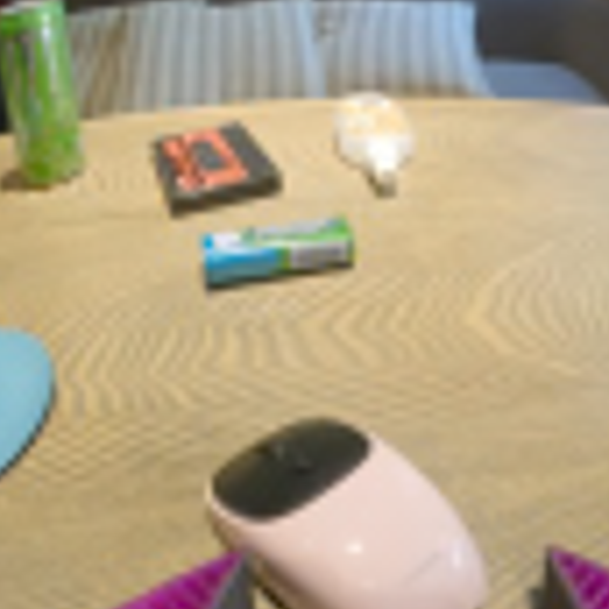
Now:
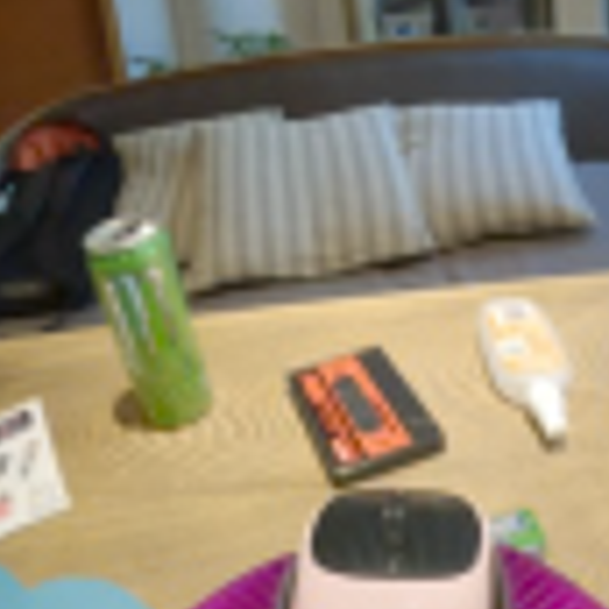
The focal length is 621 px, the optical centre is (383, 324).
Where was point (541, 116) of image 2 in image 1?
[455, 14]
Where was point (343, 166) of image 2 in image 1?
[257, 43]
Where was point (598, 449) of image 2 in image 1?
[429, 198]
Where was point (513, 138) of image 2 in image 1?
[424, 30]
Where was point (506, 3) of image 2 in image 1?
out of view
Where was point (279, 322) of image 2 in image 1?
[159, 118]
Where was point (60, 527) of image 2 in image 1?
out of view
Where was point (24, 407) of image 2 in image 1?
out of view
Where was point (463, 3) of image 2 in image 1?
out of view
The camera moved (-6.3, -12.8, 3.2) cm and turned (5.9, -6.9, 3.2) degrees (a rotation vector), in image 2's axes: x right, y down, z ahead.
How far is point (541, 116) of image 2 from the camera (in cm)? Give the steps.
In image 1: (455, 14)
Lens distortion: too large to triangulate
Estimated depth: about 128.2 cm
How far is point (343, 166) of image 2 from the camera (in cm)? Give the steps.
In image 1: (257, 43)
Lens distortion: too large to triangulate
Estimated depth: about 119.6 cm
